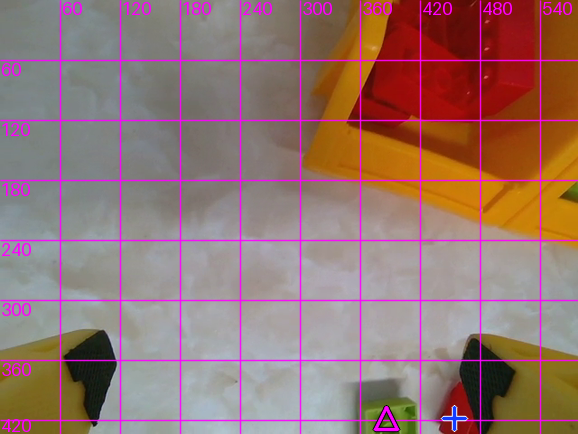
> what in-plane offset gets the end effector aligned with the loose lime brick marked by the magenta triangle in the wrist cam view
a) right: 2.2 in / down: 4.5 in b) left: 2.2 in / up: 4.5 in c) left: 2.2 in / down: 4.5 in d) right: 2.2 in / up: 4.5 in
a
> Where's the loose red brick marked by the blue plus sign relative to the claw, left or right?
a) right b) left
a
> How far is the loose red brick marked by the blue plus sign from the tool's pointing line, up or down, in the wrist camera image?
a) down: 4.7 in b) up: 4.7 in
a
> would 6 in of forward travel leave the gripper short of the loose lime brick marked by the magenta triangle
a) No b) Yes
a
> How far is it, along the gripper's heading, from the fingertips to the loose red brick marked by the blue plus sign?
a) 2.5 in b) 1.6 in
a
